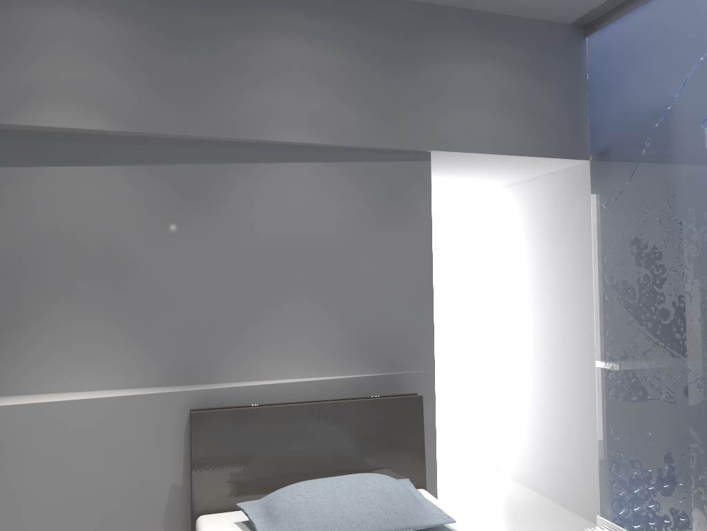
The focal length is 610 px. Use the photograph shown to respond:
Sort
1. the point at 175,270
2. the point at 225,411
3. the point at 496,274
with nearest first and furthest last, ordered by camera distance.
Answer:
the point at 225,411 < the point at 175,270 < the point at 496,274

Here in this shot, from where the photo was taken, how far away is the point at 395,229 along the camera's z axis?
303 cm

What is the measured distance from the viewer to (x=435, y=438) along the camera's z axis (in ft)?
10.0

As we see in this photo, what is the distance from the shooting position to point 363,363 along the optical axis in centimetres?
296

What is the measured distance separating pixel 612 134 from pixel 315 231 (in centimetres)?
164

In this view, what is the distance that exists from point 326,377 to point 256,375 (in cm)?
33

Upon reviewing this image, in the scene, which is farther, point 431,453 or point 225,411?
point 431,453

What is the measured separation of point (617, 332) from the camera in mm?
3156

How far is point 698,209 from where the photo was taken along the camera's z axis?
267 centimetres

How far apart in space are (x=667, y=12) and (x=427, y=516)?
247 cm

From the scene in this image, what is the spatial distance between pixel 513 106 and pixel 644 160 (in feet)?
2.33

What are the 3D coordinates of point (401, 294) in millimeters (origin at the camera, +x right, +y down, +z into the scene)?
(237, 142, 3028)

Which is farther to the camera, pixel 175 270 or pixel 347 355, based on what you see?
pixel 347 355

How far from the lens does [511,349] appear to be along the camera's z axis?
4.16 meters

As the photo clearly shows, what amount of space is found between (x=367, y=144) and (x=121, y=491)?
6.13 ft

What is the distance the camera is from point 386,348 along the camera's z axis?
2995mm

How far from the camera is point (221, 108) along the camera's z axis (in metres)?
2.74

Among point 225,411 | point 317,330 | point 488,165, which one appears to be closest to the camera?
point 225,411

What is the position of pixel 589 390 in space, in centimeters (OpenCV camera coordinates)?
(131, 69, 340)

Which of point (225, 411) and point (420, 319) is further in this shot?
point (420, 319)

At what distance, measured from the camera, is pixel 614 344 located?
3.18 metres

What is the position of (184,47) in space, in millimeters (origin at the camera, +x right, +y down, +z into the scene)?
(-743, -959, 2695)

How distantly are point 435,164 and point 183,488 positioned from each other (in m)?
2.08
